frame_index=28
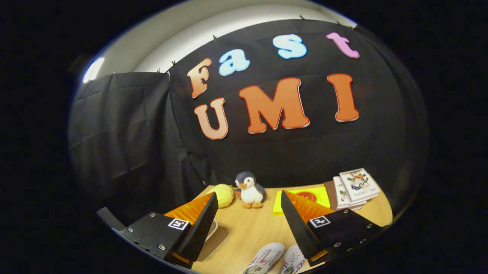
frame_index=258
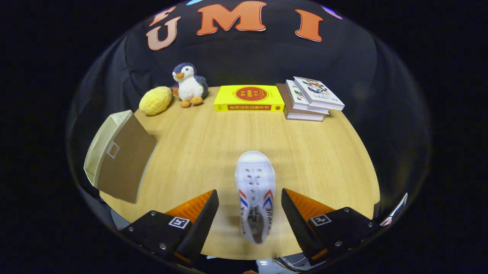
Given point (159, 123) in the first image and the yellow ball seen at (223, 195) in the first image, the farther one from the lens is point (159, 123) in the first image.
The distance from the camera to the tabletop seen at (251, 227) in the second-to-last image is 416 mm.
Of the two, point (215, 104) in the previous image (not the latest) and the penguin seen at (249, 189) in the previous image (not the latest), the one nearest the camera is the penguin seen at (249, 189) in the previous image (not the latest).
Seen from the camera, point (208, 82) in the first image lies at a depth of 821 mm.
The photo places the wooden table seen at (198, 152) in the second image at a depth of 334 mm.
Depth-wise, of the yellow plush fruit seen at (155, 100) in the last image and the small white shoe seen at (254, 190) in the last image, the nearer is the small white shoe.
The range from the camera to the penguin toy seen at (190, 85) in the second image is 425 mm.
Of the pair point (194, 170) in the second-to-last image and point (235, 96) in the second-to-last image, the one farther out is point (194, 170) in the second-to-last image.
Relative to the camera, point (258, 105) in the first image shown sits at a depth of 697 mm.
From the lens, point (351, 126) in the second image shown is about 413 mm away.
